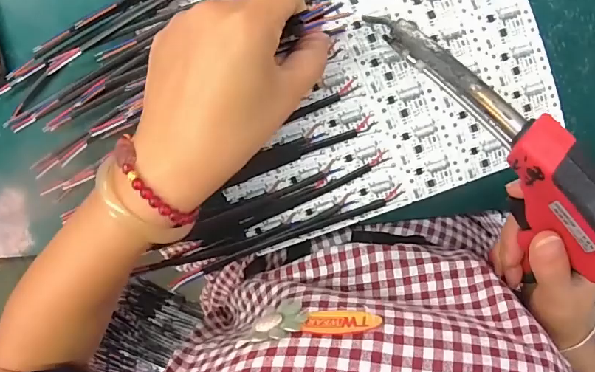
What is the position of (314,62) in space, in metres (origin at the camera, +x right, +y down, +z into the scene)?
(0.010, -0.065, 0.236)

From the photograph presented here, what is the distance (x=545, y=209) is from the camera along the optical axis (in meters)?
0.209

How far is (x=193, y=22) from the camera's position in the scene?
0.199m

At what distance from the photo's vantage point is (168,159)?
0.679ft

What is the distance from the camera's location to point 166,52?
211 millimetres

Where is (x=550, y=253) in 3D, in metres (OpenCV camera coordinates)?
(0.134, 0.032, 0.210)

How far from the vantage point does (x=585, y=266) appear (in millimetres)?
201

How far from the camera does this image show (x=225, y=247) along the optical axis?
32.4cm

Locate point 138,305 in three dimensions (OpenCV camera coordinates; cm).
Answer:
(-43.4, 32.8, 116.5)

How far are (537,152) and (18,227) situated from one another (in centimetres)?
40.2

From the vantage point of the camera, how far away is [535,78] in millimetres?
258

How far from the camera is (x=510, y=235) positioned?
0.855ft

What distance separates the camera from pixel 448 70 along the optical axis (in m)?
0.215
